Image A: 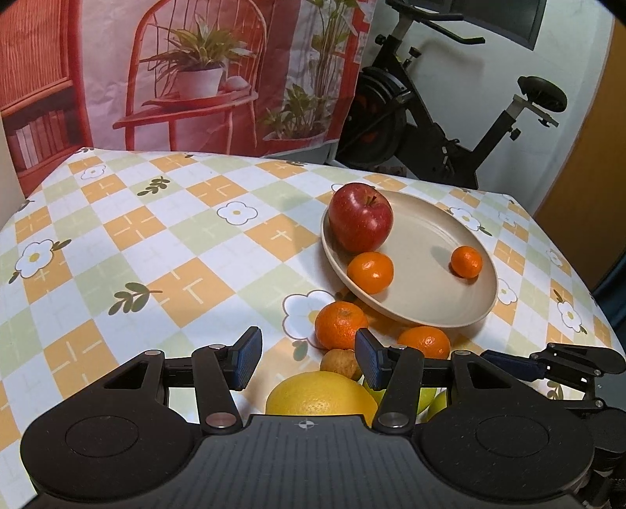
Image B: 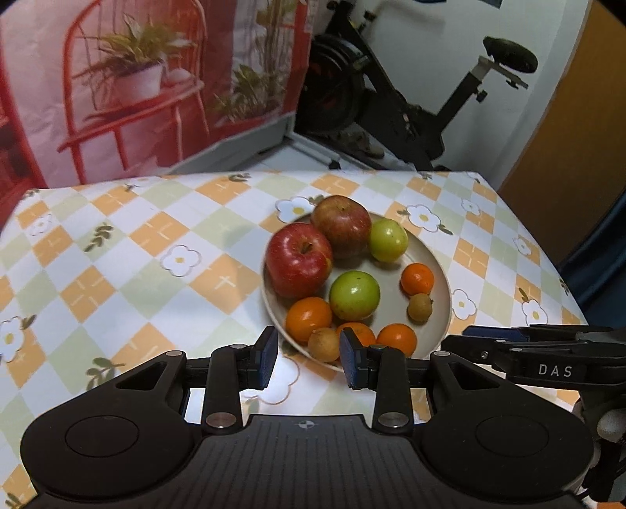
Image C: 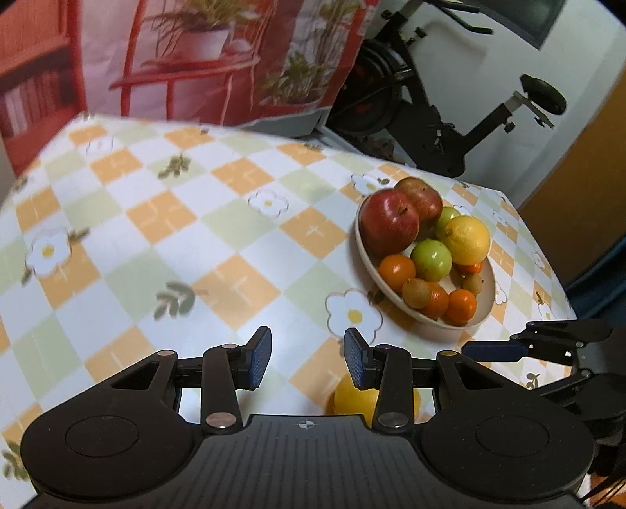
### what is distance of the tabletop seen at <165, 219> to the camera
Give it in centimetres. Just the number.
25.8

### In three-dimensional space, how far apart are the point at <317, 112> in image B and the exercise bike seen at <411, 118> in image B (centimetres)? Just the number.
52.3

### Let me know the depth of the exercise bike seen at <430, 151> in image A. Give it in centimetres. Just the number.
110.5

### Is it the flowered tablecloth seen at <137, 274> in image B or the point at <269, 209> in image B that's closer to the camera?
flowered tablecloth seen at <137, 274> in image B

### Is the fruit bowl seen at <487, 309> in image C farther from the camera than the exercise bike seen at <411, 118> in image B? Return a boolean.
false

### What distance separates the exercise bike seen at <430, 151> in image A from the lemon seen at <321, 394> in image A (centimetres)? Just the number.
122.7

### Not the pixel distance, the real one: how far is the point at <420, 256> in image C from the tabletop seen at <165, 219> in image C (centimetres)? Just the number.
25.3

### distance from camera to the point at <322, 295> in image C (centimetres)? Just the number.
26.3

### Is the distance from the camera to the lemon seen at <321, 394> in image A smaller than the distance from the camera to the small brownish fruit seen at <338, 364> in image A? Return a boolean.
true

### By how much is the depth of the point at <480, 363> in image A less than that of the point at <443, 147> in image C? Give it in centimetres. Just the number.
99.6

